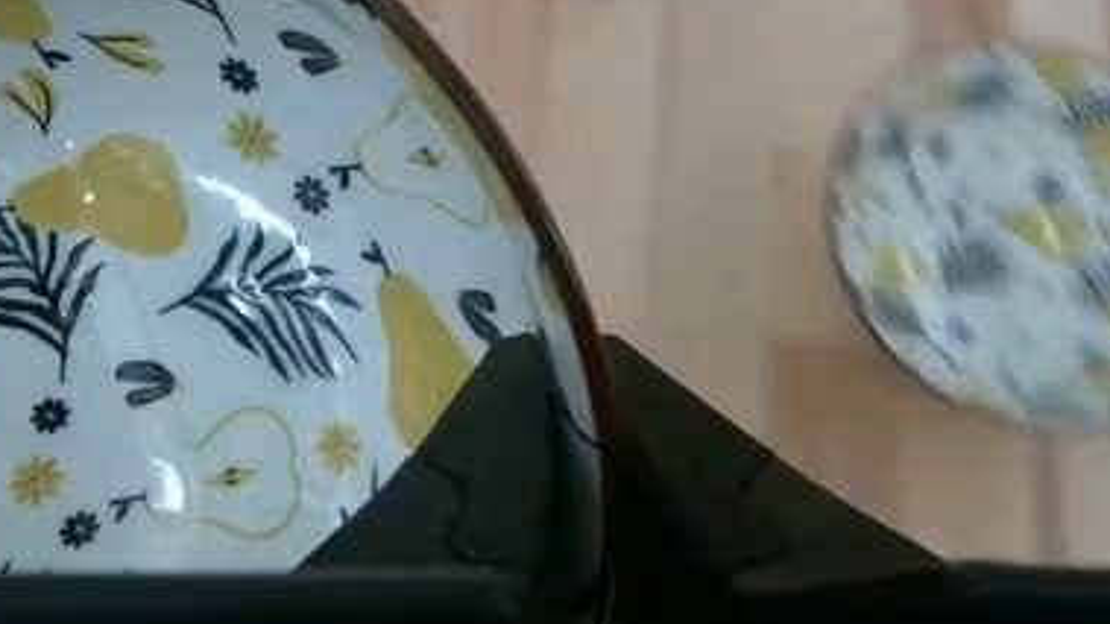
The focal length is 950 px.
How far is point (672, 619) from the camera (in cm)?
7.0
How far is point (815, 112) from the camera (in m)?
0.365
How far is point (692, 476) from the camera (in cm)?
7.2
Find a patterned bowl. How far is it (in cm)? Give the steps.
Location: (1032, 206)
Opposite edges: (1033, 48), (1033, 423)
Apparent size = 423 - 48 = 375 px
True size ≈ 12.1 cm
Depth = focal length · true size / apparent size = 950 · 12.1 / 375 = 30.7 cm
